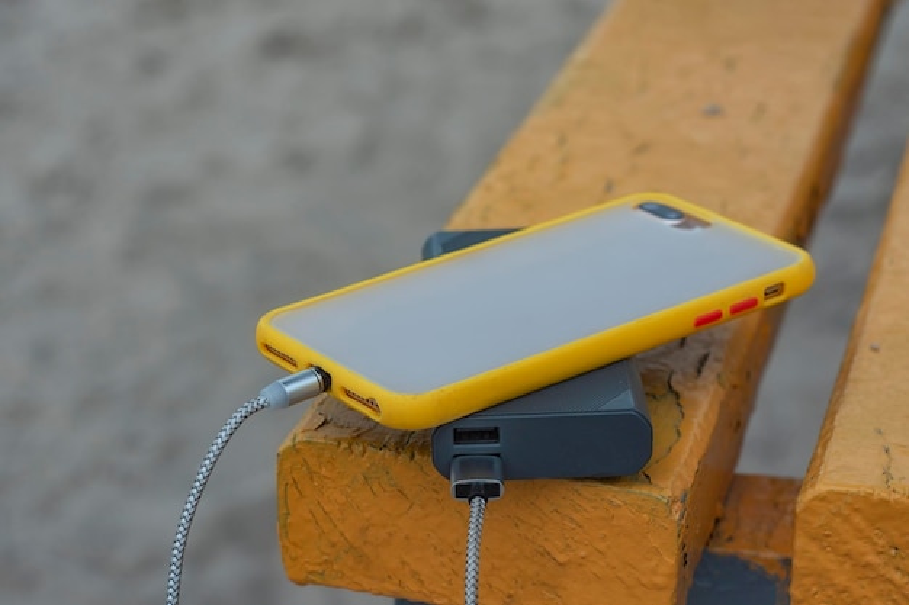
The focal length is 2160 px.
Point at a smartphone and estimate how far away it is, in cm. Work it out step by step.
Position in the image: (530, 306)
Edge pixels: (269, 359), (800, 250)
Size in pixels = √((800 − 269)² + (359 − 250)²) = 542 px
Physical size ≈ 17.0 cm
Depth = focal length × physical size / size in pixels = 2160 × 17.0 / 542 = 67.7 cm
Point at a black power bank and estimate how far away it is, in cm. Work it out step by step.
Position in the image: (553, 415)
Edge pixels: (423, 256), (638, 470)
Size in pixels = √((638 − 423)² + (470 − 256)²) = 303 px
Physical size ≈ 8.8 cm
Depth = focal length × physical size / size in pixels = 2160 × 8.8 / 303 = 62.7 cm
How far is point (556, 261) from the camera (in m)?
0.72
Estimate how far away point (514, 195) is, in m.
0.86
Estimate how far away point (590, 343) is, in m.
0.65
